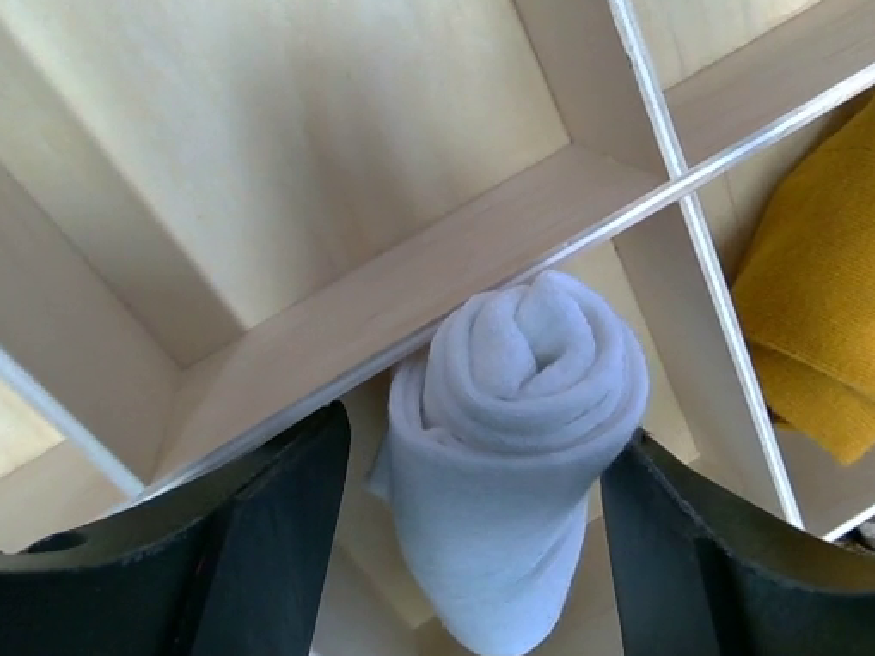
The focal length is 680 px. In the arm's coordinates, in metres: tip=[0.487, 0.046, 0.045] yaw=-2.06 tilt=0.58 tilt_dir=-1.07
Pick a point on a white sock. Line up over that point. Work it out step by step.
White sock: at (526, 397)
Going straight down, the gripper lands at: (472, 425)
Error right in the picture: about -0.002 m
Error up in the picture: about 0.024 m
Picture right, in the arm's axes = (cos(yaw), sin(yaw)) = (cos(-2.06), sin(-2.06)) = (-0.470, -0.883)
Picture up, in the arm's axes = (-sin(yaw), cos(yaw)) = (0.883, -0.470)
Move = error right * picture right + error up * picture up = -0.002 * (-0.470, -0.883) + 0.024 * (0.883, -0.470) = (0.022, -0.010) m
Target = tip + move = (0.487, 0.046) + (0.022, -0.010) = (0.509, 0.036) m
Distance to move = sqrt(0.022^2 + (-0.010)^2) = 0.024 m
Lined up already (within 0.02 m)? 0.024 >= 0.02, so no
